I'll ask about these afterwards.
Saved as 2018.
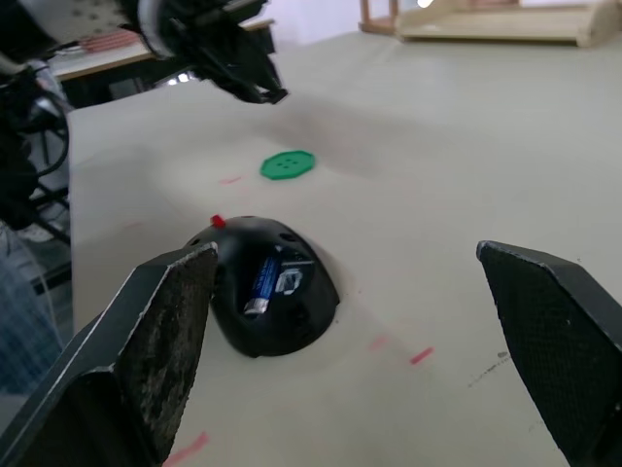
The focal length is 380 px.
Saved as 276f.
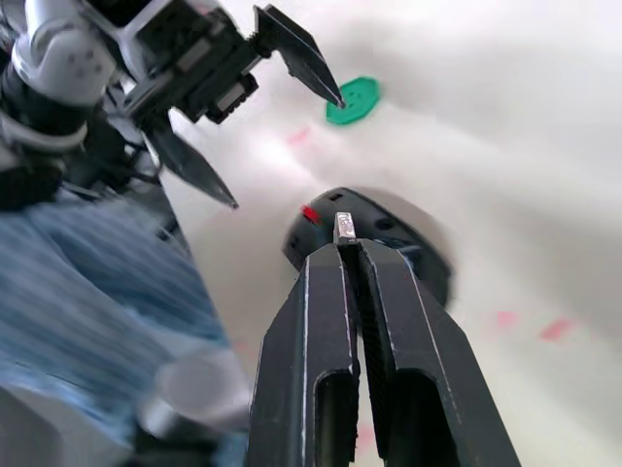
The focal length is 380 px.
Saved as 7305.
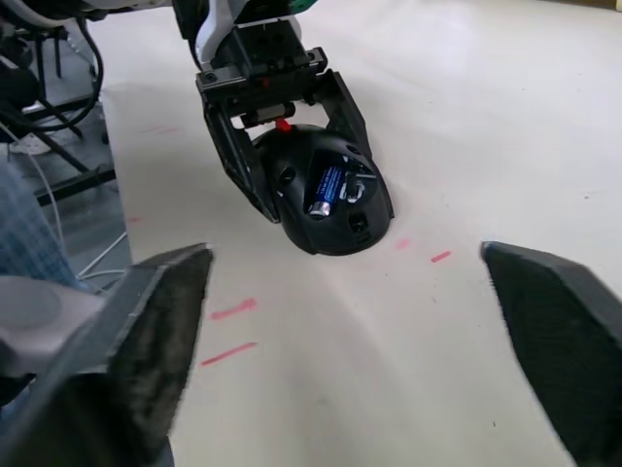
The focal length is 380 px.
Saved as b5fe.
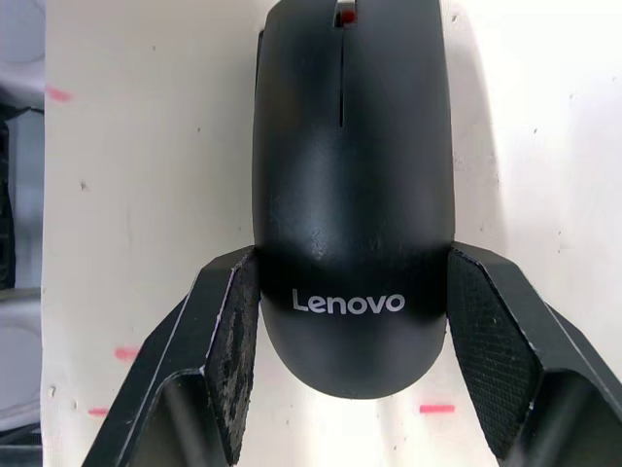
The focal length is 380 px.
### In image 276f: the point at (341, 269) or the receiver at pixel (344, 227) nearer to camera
point at (341, 269)

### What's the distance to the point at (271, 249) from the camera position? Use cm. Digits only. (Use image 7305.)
19.6

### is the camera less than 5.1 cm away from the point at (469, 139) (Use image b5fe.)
No

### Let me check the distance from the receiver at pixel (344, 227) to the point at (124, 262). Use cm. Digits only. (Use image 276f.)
89.1

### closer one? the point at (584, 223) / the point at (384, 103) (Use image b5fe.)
point at (384, 103)

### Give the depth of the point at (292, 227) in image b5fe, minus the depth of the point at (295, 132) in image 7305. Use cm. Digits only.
-13.2

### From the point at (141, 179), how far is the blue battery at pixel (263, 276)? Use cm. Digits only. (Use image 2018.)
23.9

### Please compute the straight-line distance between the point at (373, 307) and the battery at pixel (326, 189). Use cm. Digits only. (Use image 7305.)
6.5

